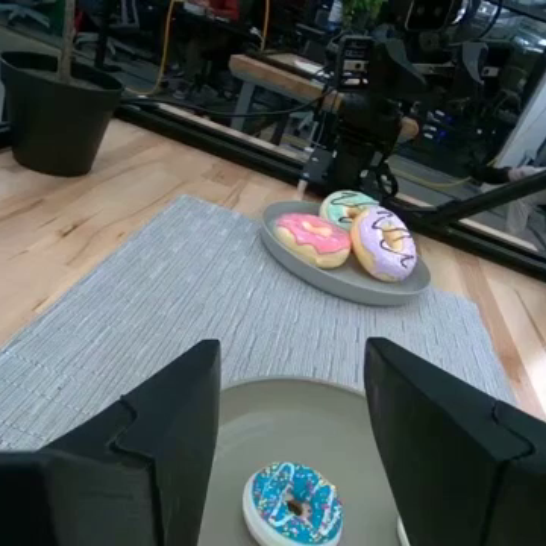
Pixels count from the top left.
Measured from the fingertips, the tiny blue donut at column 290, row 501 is 6.1 in away.
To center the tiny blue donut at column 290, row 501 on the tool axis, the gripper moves 0.3 in right and 5.0 in down.
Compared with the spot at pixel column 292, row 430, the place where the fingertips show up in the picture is higher.
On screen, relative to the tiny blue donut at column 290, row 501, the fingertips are higher.
